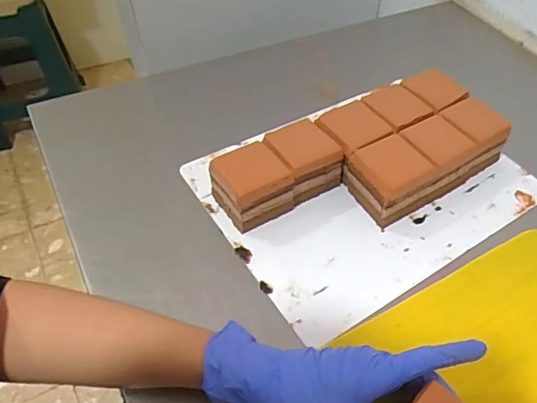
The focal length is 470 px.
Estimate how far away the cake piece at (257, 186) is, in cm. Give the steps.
Edges: (216, 201), (287, 166)
Physical size ≈ 7.6 cm
Size in pixels = sqrt((287 - 216)^2 + (201 - 166)^2) = 79 px
Depth = focal length * physical size / size in pixels = 470 * 7.6 / 79 = 45.2 cm
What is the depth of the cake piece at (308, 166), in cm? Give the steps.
Edges: (291, 123), (326, 190)
Physical size ≈ 7.6 cm
Size in pixels = sqrt((326 - 291)^2 + (190 - 123)^2) = 76 px
Depth = focal length * physical size / size in pixels = 470 * 7.6 / 76 = 47.0 cm
